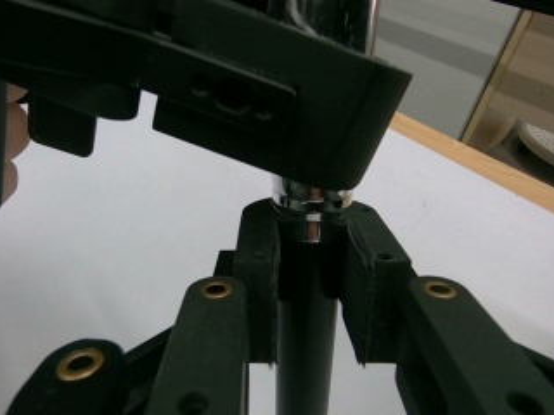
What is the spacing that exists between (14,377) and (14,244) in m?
0.101

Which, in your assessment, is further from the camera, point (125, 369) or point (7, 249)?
point (7, 249)

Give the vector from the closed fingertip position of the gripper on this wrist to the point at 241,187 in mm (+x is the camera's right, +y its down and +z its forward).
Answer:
(-39, -24, 219)

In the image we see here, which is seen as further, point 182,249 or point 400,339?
point 182,249

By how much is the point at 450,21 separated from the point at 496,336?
1532mm

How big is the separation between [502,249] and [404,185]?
0.330 ft

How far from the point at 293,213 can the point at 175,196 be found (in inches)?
9.61

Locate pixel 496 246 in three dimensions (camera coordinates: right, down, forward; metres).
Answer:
(0.180, 0.032, 0.309)

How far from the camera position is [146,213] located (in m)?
0.293

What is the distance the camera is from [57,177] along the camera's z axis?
0.313m

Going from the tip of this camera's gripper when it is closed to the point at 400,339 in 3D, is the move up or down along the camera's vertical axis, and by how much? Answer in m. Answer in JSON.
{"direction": "down", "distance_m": 0.020}

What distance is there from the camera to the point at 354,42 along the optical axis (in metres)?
0.069

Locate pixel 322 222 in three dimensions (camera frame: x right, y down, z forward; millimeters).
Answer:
(10, 3, 86)

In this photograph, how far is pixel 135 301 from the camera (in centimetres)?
23.1

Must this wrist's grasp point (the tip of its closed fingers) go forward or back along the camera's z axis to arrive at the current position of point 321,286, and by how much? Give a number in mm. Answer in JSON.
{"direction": "back", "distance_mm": 21}

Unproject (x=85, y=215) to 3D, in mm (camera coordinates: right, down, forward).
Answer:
(-145, 6, 283)

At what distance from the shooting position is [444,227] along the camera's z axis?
321 millimetres

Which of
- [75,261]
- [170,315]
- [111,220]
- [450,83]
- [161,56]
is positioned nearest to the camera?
[161,56]

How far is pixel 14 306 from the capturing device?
21.9 centimetres

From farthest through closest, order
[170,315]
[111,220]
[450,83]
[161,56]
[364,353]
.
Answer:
1. [450,83]
2. [111,220]
3. [170,315]
4. [364,353]
5. [161,56]

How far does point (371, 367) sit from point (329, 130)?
19.9 centimetres

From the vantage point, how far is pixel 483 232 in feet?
1.055

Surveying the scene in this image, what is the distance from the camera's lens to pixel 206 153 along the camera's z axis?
0.368m

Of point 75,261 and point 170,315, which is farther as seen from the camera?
point 75,261

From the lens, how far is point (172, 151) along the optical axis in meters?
0.363

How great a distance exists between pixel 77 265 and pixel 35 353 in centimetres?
6.2

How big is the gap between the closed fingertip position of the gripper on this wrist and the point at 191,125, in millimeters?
54
